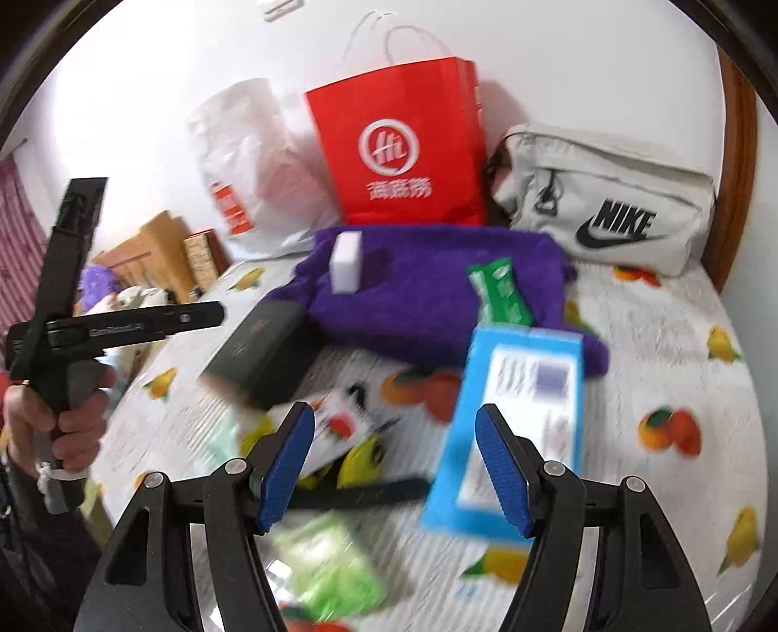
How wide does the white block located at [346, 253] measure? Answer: I'd put it at 3.9 cm.
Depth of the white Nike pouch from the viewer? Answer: Roughly 27.5 cm.
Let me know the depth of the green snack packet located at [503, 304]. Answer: That's 30.5 cm.
